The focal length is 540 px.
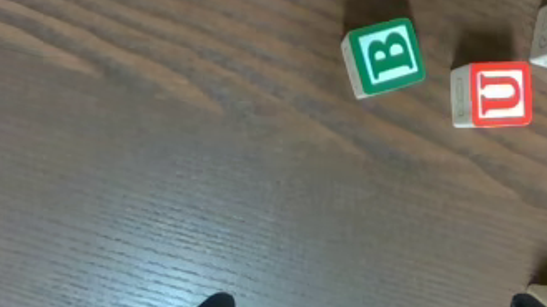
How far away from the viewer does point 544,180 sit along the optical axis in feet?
0.887

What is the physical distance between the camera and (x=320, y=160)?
272 mm

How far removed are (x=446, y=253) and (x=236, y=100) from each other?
0.133 m

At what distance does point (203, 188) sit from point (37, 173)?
0.076 meters

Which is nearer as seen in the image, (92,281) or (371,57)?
(371,57)

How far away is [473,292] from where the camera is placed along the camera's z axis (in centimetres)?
27.4

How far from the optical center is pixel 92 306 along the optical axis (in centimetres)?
27.8

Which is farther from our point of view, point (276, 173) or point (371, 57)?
point (276, 173)

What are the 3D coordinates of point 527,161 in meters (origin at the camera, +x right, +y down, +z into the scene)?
(0.135, 0.005, 0.270)

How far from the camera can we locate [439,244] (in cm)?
27.3

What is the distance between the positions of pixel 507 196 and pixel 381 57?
0.345ft

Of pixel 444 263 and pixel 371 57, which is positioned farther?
pixel 444 263

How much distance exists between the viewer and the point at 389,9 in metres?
0.268

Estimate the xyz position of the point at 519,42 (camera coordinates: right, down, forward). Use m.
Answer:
(0.130, -0.059, 0.267)

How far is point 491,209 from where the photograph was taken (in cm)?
27.2

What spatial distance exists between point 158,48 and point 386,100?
0.114m

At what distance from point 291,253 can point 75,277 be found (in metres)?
0.102

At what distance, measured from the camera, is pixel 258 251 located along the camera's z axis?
0.901ft

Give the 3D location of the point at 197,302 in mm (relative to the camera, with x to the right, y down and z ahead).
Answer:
(-36, 73, 277)

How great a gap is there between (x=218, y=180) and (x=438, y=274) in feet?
0.401

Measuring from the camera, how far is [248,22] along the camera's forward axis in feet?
0.885
